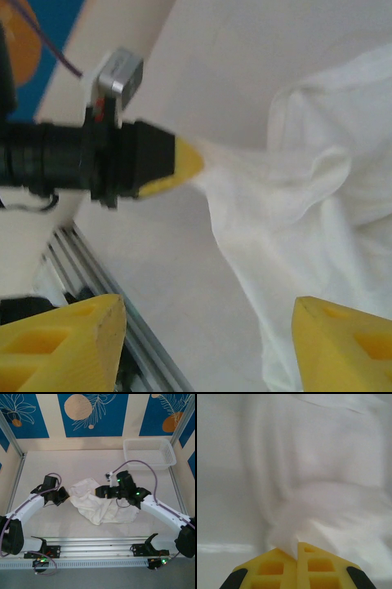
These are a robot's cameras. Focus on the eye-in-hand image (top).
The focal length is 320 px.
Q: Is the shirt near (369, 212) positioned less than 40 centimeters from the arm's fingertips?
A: Yes
